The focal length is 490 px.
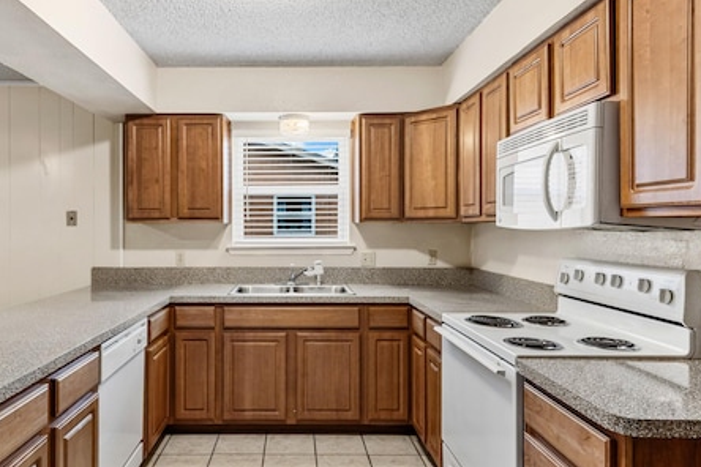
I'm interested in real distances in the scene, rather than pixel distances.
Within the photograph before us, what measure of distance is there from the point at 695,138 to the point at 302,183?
268 centimetres

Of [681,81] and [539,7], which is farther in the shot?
[539,7]

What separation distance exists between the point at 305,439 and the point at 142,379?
1077 mm

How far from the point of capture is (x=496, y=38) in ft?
8.38

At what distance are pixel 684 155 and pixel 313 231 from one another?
2.61 metres

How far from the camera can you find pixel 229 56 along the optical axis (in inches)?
121

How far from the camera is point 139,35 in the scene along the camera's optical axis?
8.77ft

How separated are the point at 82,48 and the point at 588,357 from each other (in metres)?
2.32

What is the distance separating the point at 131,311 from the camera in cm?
239

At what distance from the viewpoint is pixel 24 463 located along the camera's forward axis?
1350 mm

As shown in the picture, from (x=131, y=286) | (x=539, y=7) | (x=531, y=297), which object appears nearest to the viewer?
(x=539, y=7)

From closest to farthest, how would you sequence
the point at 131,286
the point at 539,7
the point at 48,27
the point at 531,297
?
the point at 48,27, the point at 539,7, the point at 531,297, the point at 131,286

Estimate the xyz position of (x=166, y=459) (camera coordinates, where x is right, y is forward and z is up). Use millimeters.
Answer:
(-1028, 2656, -1259)

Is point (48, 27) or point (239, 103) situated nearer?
point (48, 27)

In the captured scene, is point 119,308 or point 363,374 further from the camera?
point 363,374

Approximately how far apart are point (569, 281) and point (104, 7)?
2561mm

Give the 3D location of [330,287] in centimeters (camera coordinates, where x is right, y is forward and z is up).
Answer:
(-16, 353, -39)

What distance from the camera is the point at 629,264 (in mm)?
2088

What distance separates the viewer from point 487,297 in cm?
311

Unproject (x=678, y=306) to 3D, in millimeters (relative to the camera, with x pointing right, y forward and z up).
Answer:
(1041, 1737, -235)

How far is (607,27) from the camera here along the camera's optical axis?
1.73m

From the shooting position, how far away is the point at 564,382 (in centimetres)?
142

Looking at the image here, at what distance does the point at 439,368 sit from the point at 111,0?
2.42 meters
